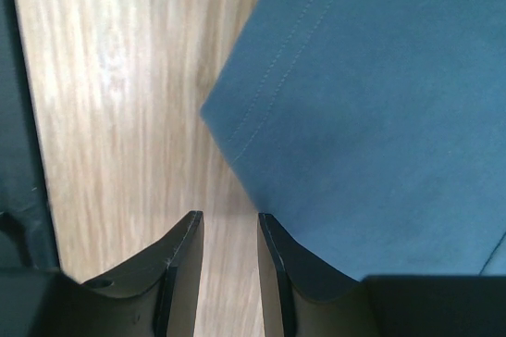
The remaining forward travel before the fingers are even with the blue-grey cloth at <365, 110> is 31 millimeters.
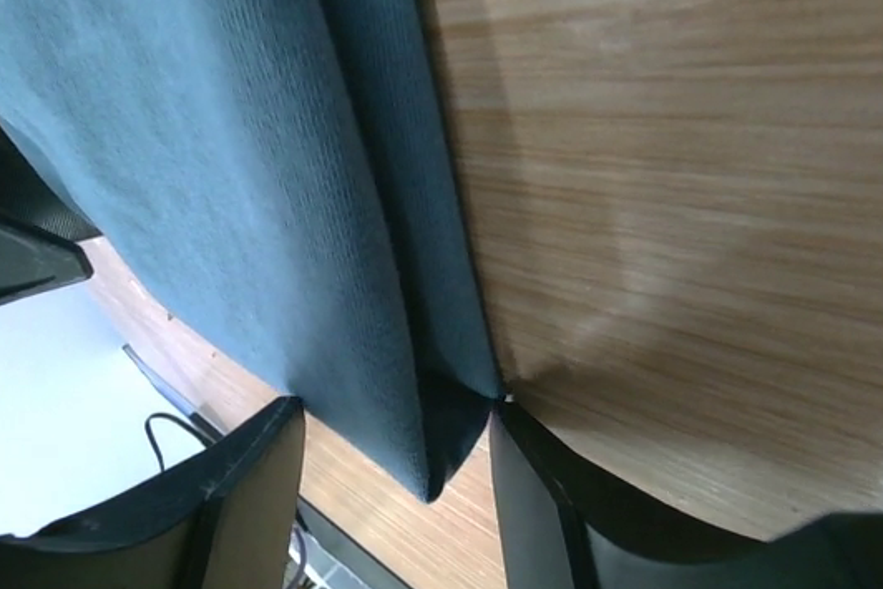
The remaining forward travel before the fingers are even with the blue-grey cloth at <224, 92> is 8 millimeters.
